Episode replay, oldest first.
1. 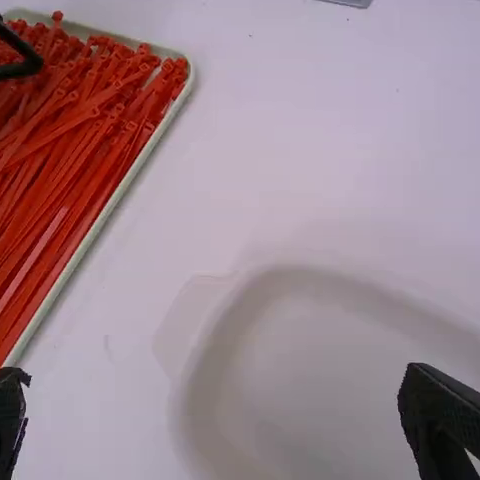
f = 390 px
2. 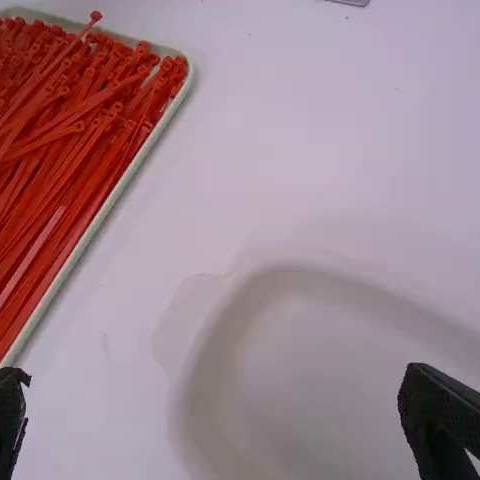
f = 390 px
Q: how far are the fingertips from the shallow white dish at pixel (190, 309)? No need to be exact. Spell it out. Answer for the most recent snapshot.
fourteen centimetres
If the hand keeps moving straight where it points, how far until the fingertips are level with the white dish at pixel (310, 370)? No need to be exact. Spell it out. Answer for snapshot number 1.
eleven centimetres
